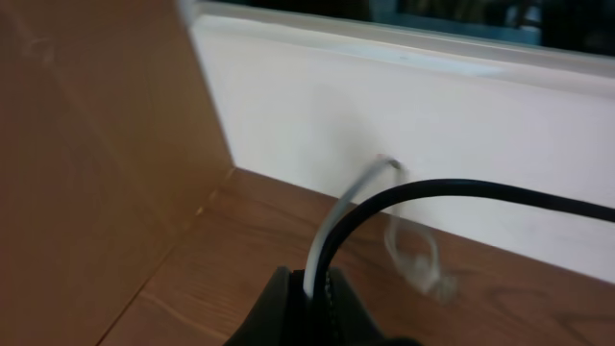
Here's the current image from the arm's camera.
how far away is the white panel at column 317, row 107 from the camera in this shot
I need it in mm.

about 551 mm

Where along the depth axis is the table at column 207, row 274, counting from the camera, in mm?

about 617 mm

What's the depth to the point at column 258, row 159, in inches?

about 29.1 in

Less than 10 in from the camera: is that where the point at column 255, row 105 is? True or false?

false

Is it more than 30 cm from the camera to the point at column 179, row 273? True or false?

true

